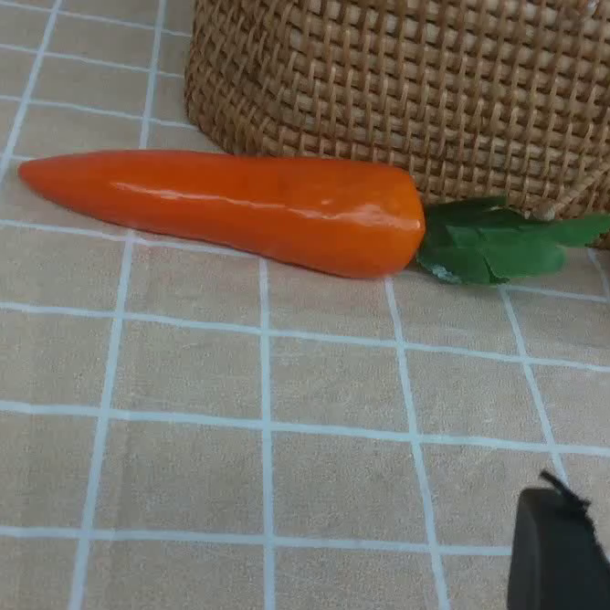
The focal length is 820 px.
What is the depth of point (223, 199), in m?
0.294
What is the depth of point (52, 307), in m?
0.277
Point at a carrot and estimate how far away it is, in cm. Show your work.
Location: (319, 213)
Endpoints: (25, 183), (574, 244)
Apparent span = sqrt((574 - 25)^2 + (244 - 183)^2) = 552 px
True span: about 20.9 cm
Depth = focal length * true span / apparent span = 820 * 20.9 / 552 = 31.0 cm
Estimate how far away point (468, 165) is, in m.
0.314
